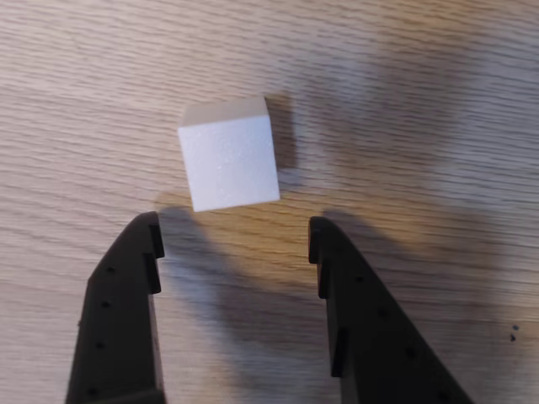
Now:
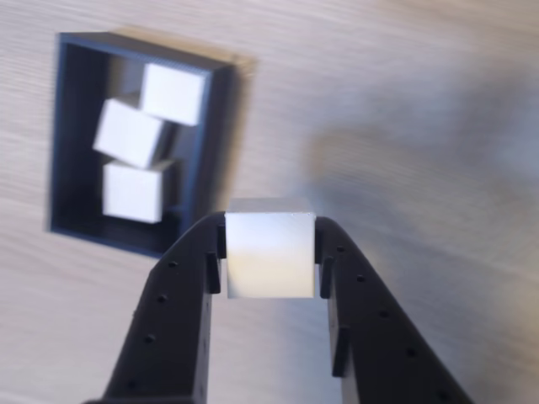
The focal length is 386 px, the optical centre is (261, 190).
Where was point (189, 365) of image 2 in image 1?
on the gripper
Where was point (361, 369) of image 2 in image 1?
on the gripper
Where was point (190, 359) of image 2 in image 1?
on the gripper
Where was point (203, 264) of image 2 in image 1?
on the gripper
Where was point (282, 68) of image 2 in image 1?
out of view
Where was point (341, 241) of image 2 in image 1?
on the gripper
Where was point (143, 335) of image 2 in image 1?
on the gripper
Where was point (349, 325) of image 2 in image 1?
on the gripper
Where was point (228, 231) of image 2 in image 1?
moved
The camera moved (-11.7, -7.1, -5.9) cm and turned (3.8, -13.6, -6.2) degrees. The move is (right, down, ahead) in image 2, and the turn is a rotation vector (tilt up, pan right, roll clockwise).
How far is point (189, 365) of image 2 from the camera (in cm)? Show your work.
In image 1: it moves with the camera, so can't triangulate
Depth by eye: about 6.9 cm
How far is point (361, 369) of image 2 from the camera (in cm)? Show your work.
In image 1: it moves with the camera, so can't triangulate
Depth by eye: about 6.8 cm
